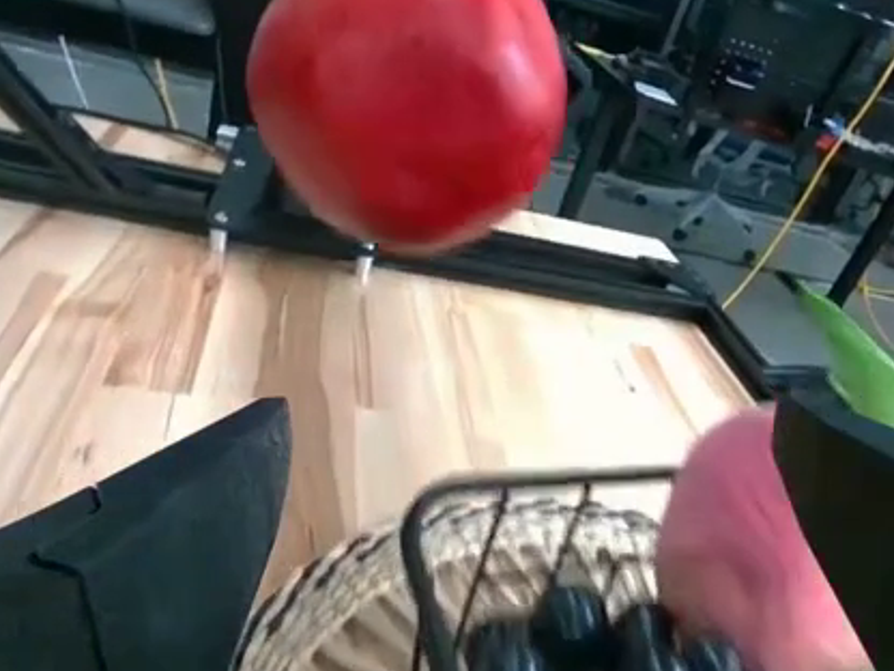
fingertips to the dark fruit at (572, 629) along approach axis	3 centimetres
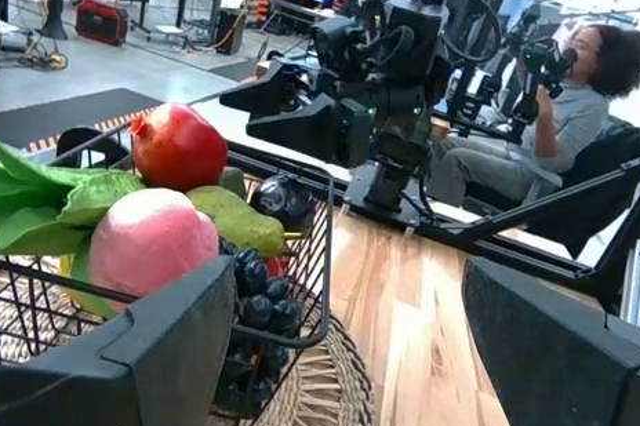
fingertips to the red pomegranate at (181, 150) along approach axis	27 centimetres
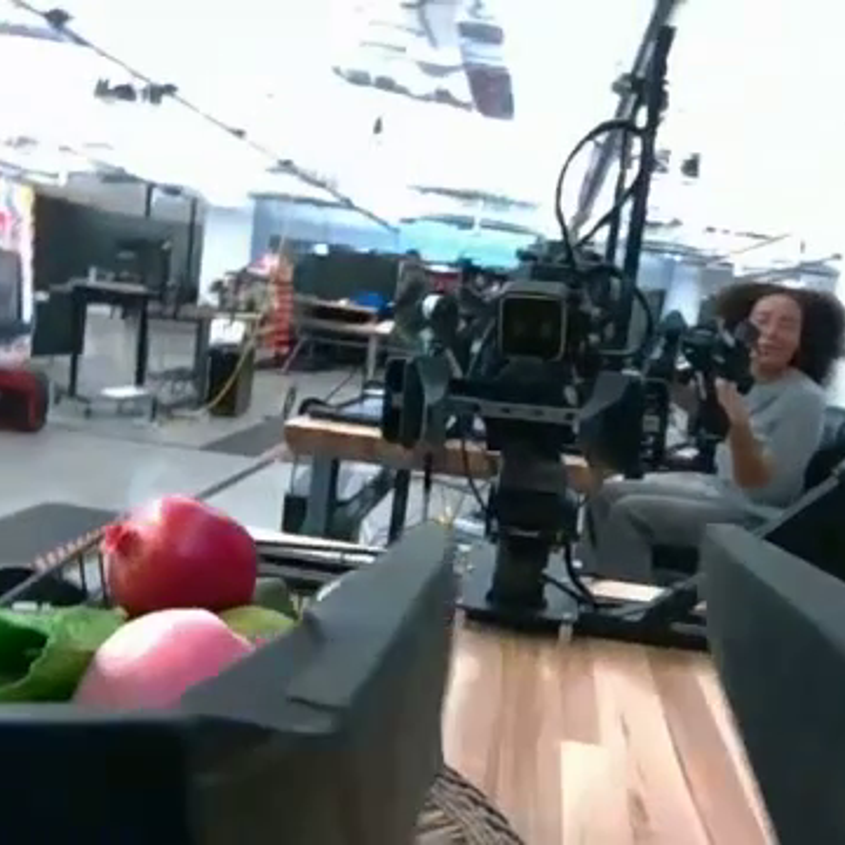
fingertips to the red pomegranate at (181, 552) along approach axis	28 centimetres
